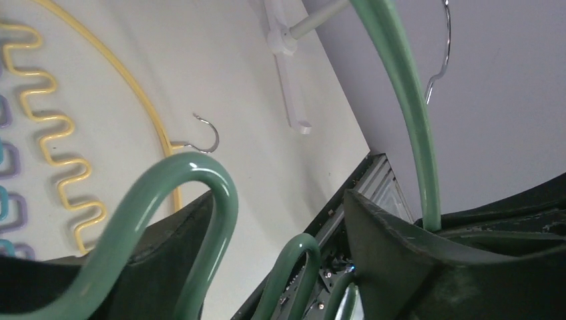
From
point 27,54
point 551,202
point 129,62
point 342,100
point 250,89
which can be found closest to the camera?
point 551,202

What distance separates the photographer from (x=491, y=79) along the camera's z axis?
572 mm

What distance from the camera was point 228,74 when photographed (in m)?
0.46

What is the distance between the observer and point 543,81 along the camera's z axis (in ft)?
1.74

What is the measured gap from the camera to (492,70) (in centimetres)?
56.5

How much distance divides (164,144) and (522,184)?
73.5cm

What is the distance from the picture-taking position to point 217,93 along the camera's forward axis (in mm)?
441

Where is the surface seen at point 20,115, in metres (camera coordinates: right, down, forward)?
(-0.254, -0.044, 0.274)

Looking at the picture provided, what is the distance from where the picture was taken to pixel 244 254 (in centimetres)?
41.9

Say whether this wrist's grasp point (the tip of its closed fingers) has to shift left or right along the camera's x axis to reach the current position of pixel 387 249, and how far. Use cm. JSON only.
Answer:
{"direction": "right", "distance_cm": 3.2}

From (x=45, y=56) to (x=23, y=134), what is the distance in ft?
0.29

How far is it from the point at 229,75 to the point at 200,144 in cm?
13.4

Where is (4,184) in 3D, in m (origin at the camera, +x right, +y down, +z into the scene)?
(-0.253, 0.022, 0.257)

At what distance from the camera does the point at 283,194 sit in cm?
49.6

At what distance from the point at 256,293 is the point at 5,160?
1.093 feet

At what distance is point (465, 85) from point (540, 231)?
528mm

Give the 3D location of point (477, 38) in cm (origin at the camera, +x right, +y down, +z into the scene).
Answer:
(37.8, -24.0, 55.6)

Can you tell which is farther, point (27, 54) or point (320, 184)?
point (320, 184)

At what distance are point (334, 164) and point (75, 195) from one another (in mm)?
463

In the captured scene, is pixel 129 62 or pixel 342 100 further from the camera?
pixel 342 100

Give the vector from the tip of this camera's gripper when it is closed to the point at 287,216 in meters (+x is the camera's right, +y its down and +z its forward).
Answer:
(0.008, 0.079, 0.345)

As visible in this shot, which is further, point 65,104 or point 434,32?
point 434,32

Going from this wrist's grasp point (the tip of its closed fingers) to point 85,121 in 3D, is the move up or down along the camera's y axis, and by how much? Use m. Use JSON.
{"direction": "up", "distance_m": 0.061}

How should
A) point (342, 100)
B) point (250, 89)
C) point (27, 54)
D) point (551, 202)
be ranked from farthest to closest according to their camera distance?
point (342, 100), point (250, 89), point (27, 54), point (551, 202)

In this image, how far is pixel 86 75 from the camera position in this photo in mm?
320

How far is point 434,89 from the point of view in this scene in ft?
2.10

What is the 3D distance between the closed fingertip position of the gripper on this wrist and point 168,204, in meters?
0.25
